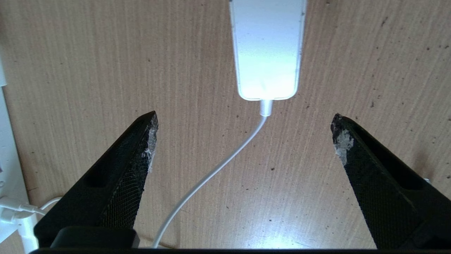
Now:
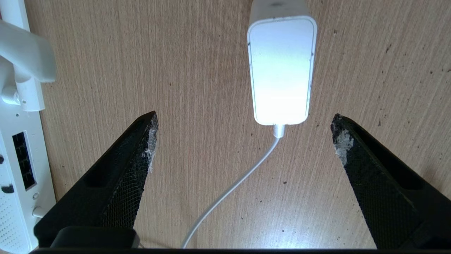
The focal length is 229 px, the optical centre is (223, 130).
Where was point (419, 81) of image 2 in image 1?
[415, 59]
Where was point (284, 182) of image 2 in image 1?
[272, 169]
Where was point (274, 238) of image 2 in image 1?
[261, 228]
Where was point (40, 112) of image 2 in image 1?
[3, 90]
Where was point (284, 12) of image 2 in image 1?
out of view
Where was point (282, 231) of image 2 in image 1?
[270, 221]
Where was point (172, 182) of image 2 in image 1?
[153, 169]
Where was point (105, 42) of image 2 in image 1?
[75, 11]
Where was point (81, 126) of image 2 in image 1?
[51, 107]
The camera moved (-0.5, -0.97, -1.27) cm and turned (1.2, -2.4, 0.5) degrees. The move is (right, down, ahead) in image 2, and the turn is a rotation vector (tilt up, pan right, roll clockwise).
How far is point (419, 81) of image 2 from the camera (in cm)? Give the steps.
Same point in image 1: (415, 59)
Lens distortion: small
With the camera's turn undone = (415, 59) rotated by (-1.2, 2.4, -0.5) degrees = (430, 60)
Shift in y = 60 − 81 = -21 px
Pixels from centre = 60 − 130 = -70 px
Depth = (focal length × move down − pixels from centre × move ahead) / shift = (229 × (-0.97) − (-70) × (-1.27)) / (-21) = (-222.13 − 88.9) / (-21) = -311.03 / (-21) = 14.8 cm
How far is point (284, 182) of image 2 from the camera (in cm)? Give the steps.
Same point in image 1: (272, 169)
Lens distortion: small
With the camera's turn undone = (272, 169) rotated by (-1.2, 2.4, -0.5) degrees = (283, 174)
Shift in y = 174 − 182 = -8 px, too small to triangulate
Depth by eye ≈ 18.9 cm
